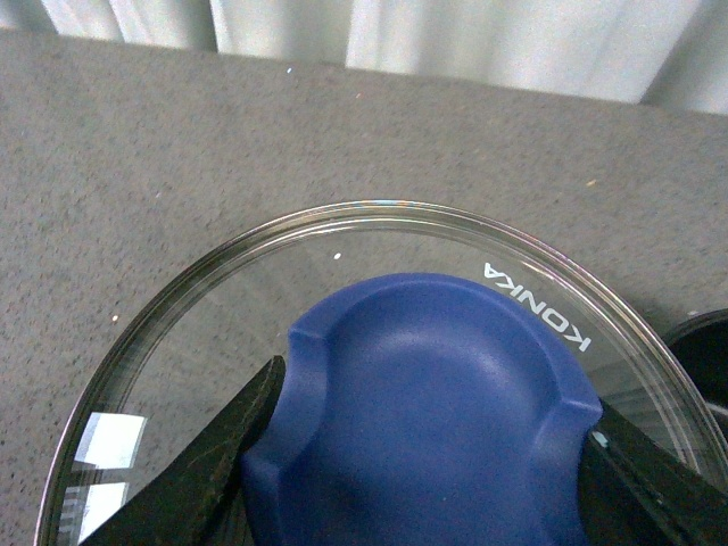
Between point (x=179, y=307) and point (x=378, y=509), which is at greater depth? Use a full sentence.
Answer:
From the camera's viewpoint, the farther of point (x=179, y=307) and point (x=378, y=509) is point (x=179, y=307).
At what distance from the camera does point (x=510, y=354) appear? Roughly is fine. Use a full sentence.
Answer:
The distance between the lens and point (x=510, y=354) is 0.09 meters.
Is point (x=494, y=406) nearer than 0.05 meters to the camera or not?
Answer:
nope
How far off is point (x=148, y=342) from point (x=510, y=354)? Roughly is fine. Use a full sentence.
Answer:
The direct distance between point (x=510, y=354) and point (x=148, y=342) works out to 0.10 meters.
Point (x=148, y=342) is how far from the camera? Roughly is fine. Use a full sentence.
Answer:
Looking through the camera, point (x=148, y=342) is about 0.13 meters away.
Depth to point (x=83, y=152), please. Roughly is fine. Use a full sentence.
Answer:
Measured from the camera, point (x=83, y=152) is 0.36 meters away.
What's the camera's distance to point (x=69, y=41)? Roughly is fine. Use a full sentence.
Answer:
The distance between the lens and point (x=69, y=41) is 0.45 meters.
